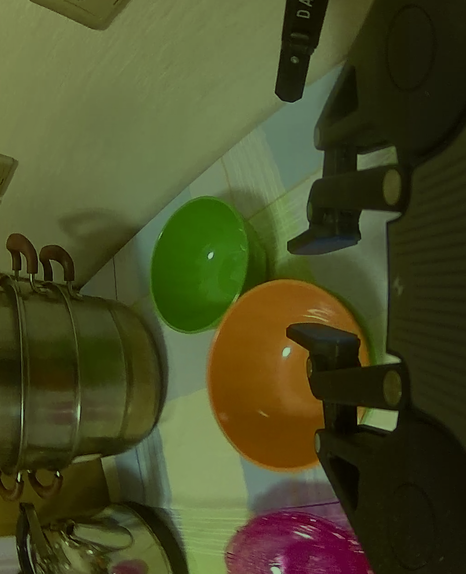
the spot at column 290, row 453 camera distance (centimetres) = 25.3
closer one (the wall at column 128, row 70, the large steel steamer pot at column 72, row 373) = wall
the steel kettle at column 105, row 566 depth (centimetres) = 33.2
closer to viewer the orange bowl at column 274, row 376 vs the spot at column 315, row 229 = spot at column 315, row 229
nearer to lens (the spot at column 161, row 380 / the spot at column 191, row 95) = spot at column 191, row 95
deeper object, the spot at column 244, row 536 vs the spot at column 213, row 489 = spot at column 213, row 489
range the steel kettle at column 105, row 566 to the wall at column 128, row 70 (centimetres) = 64.0
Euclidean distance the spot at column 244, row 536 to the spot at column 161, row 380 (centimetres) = 26.3
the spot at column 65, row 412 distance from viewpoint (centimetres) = 36.0
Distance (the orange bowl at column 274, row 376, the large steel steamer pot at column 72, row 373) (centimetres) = 23.9
